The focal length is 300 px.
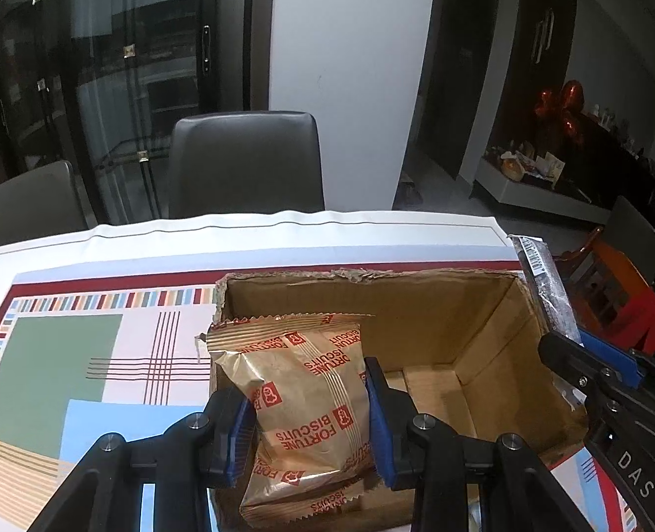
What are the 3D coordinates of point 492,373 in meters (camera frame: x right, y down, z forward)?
(0.159, 0.099, 0.244)

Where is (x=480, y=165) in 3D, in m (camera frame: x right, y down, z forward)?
(1.254, -0.835, 2.175)

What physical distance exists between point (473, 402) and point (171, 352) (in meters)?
0.33

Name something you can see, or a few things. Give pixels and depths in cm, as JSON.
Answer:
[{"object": "cardboard box", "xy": [486, 328], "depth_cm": 25.6}, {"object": "gold biscuit pack", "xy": [308, 397], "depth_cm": 8.9}, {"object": "bar", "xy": [543, 283], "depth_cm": 13.5}, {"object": "patterned cloth", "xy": [66, 362], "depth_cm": 25.4}]

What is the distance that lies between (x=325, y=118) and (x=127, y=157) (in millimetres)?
925

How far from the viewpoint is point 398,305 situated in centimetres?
22.1

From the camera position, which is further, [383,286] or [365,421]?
[383,286]

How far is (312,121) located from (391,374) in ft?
2.08

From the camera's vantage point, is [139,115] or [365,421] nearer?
[365,421]

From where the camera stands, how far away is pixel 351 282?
0.20 metres

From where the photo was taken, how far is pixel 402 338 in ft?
0.84

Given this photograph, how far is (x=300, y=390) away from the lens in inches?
3.51

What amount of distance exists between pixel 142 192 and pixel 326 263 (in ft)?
4.34

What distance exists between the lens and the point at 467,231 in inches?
21.83

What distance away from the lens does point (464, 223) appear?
57.9 centimetres

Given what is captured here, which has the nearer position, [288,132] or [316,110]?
[288,132]

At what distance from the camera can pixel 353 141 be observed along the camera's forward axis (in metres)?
1.21

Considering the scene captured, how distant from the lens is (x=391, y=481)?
6.1 cm
